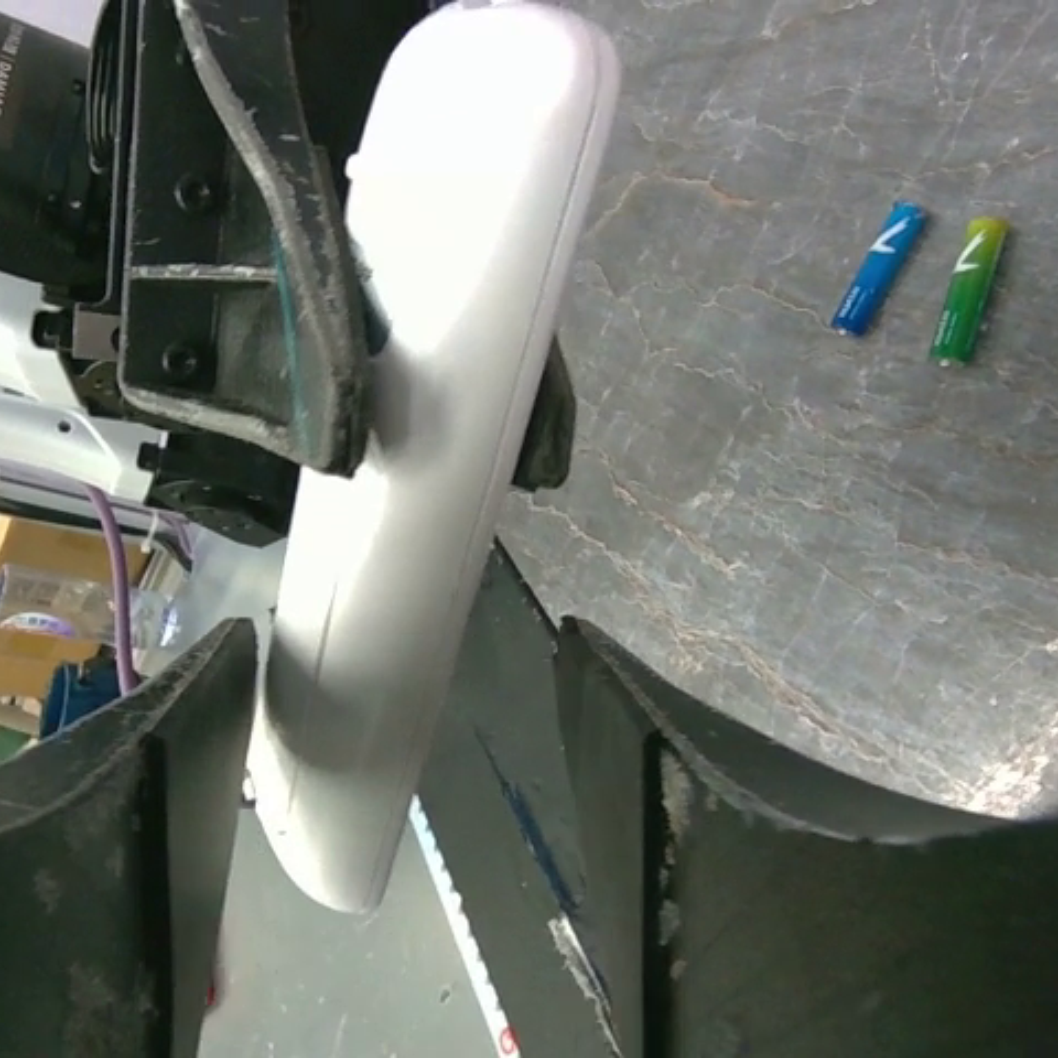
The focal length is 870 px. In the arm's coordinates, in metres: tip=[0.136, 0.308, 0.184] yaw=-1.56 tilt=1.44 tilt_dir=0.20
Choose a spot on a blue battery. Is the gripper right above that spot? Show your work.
Blue battery: at (907, 221)
Where the gripper would land: (922, 748)
Error right in the picture ≈ 0.045 m
Error up in the picture ≈ 0.156 m
Picture right, in the arm's axes = (cos(yaw), sin(yaw)) = (cos(-1.56), sin(-1.56)) = (0.011, -1.000)
Picture up, in the arm's axes = (-sin(yaw), cos(yaw)) = (1.000, 0.011)
Move = error right × picture right + error up × picture up = 0.045 × (0.011, -1.000) + 0.156 × (1.000, 0.011) = (0.156, -0.043) m
New position = tip + move = (0.136, 0.308) + (0.156, -0.043) = (0.292, 0.265) m
Distance to move = √(0.156² + (-0.043)²) = 0.162 m
Lined up (within 0.02 m)? 0.162 ≥ 0.02, so no
